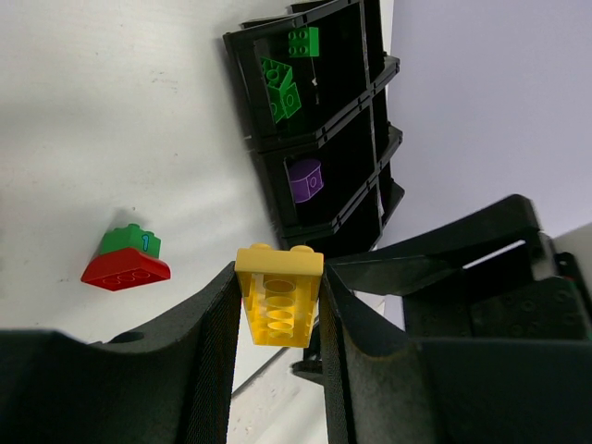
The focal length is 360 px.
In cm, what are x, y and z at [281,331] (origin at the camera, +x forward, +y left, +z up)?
(18.2, 0.7, -5.4)

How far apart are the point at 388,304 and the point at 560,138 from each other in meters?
0.528

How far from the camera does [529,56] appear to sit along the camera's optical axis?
2.042 feet

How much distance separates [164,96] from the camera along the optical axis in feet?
1.036

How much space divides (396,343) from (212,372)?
1.95 inches

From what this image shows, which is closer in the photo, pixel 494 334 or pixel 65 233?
pixel 494 334

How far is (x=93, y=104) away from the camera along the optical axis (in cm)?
26.7

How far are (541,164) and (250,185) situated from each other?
1.844ft

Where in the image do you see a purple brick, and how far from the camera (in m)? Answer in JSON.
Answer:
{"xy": [305, 180], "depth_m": 0.451}

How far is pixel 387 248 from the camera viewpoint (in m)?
0.197

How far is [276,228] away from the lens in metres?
0.496

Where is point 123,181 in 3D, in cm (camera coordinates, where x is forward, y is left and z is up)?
(29.8, 14.2, 3.5)

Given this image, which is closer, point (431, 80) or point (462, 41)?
point (462, 41)

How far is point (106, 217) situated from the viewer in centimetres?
29.2

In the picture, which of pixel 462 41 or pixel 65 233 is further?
pixel 462 41

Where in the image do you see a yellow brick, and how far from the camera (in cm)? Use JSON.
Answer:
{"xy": [277, 296], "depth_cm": 14.7}

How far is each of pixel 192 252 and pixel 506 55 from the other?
0.643 m

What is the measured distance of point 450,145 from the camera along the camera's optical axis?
29.08 inches

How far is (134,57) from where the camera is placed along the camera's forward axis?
0.942 ft
